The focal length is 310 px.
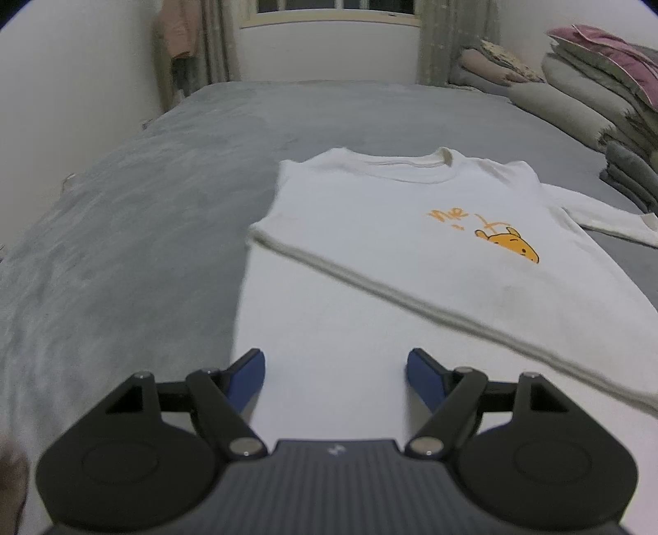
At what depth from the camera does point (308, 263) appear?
22.4 centimetres

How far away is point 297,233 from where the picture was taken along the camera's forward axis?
240 millimetres

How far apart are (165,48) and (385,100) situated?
1.992m

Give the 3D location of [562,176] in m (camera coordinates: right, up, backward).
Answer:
(0.405, 0.191, -0.419)

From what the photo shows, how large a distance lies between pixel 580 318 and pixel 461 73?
2.420m

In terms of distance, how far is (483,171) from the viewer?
0.359 meters

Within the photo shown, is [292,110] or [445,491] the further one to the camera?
[292,110]

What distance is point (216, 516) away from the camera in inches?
1.51

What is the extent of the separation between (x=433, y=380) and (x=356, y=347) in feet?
0.211

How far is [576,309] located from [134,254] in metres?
0.374

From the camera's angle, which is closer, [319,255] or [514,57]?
[319,255]

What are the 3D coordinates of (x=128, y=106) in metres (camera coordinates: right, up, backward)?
(-1.331, 1.117, -1.364)

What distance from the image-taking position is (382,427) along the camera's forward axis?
0.436ft

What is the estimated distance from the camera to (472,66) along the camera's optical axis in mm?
1651

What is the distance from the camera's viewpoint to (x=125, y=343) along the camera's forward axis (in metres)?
0.165

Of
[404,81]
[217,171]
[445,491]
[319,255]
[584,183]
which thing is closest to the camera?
[445,491]

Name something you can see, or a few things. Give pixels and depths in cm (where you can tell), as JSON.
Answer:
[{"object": "stacked bedding", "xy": [596, 103]}, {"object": "grey bed", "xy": [123, 247], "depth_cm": 23.8}]

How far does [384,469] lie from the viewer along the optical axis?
4.8cm
